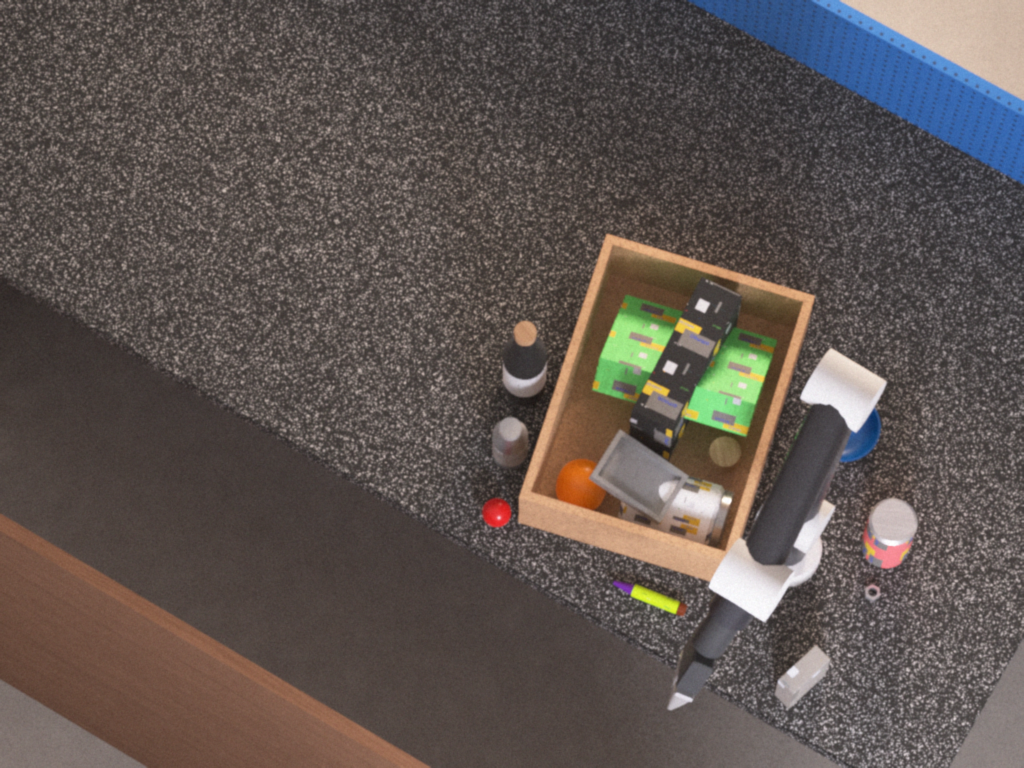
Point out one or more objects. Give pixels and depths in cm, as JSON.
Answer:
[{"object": "bottle", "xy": [524, 366], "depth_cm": 529.8}, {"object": "ball", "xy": [496, 512], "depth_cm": 535.4}]

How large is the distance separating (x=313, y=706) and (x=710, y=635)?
0.535 meters

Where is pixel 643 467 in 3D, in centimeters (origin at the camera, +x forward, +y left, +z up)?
(531.5, -17.9, -11.4)

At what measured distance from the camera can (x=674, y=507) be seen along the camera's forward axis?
5306mm

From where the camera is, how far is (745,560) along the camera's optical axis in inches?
191.02

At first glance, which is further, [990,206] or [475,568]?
[475,568]

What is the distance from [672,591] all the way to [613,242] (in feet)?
1.603

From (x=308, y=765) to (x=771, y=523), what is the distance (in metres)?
0.887

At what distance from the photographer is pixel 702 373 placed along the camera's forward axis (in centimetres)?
530.5

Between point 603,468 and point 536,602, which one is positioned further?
point 536,602

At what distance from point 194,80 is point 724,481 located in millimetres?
961

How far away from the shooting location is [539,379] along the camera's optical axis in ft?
17.575

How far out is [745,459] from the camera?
17.771 ft

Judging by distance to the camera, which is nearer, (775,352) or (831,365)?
(831,365)

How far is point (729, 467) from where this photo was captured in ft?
17.646

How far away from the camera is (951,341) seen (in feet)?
17.964

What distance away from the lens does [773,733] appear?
6231 mm

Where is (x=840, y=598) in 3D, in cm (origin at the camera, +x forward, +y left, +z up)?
(535.7, -45.1, -29.5)
